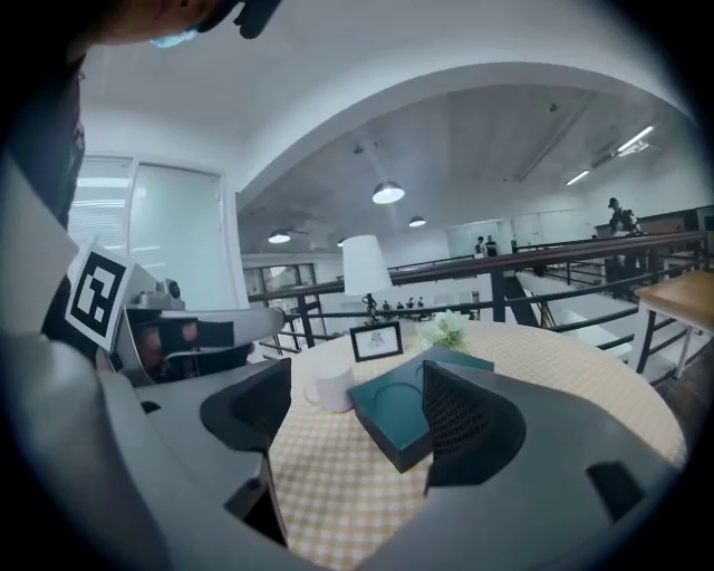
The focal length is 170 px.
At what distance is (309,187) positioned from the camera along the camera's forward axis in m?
3.341

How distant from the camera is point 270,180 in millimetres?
1443

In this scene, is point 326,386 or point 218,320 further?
point 326,386

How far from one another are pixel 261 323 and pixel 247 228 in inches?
199.14

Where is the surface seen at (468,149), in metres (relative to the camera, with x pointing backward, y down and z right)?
(-2.456, -2.632, 2.198)

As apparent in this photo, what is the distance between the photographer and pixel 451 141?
89.53 inches

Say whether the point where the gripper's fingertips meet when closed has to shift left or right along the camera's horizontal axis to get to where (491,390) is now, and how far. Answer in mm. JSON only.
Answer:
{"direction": "right", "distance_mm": 53}

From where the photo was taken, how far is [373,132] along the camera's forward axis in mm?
2110

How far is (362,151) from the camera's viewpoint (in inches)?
86.53

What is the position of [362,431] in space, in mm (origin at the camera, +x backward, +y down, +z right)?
(-244, 266, 9)

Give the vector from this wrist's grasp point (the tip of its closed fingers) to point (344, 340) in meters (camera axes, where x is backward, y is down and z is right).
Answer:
(-0.575, 0.189, -0.046)

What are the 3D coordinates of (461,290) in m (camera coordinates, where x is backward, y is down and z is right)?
(-4.556, 0.232, 3.111)

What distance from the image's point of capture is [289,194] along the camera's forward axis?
11.205ft

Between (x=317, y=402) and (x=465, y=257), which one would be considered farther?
(x=465, y=257)

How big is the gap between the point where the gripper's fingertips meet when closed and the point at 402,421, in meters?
0.175

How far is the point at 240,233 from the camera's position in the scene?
3893mm

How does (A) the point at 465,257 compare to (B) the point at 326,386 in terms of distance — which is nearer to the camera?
(B) the point at 326,386

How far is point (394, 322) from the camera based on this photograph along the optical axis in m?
0.490

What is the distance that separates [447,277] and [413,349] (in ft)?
1.555

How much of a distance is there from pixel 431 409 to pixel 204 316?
159mm

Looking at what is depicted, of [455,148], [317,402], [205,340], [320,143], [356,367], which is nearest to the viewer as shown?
[205,340]

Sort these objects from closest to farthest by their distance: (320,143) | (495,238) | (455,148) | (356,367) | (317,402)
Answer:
1. (317,402)
2. (356,367)
3. (320,143)
4. (455,148)
5. (495,238)

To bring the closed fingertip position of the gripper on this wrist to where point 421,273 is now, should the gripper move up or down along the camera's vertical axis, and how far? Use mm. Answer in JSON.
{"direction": "up", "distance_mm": 100}

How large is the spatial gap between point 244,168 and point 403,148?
262.2 cm

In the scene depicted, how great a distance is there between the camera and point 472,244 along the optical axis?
14.726 feet

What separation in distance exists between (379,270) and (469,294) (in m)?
5.105

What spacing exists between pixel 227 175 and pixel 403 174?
11.025ft
